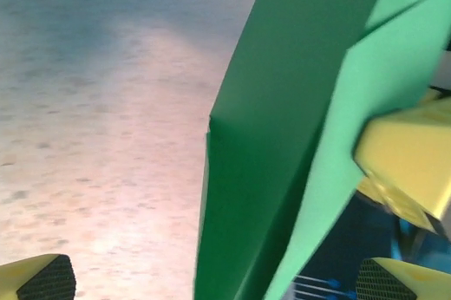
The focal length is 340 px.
**Question:** how much to nudge the hand left or right for the green sheet at column 313, row 14
(Unit: m)
**Answer:** Right 0.033 m.

**Question:** Forward gap along the tool axis between gripper tips and the green sheet at column 313, row 14 in m?
**Answer:** 0.058 m.

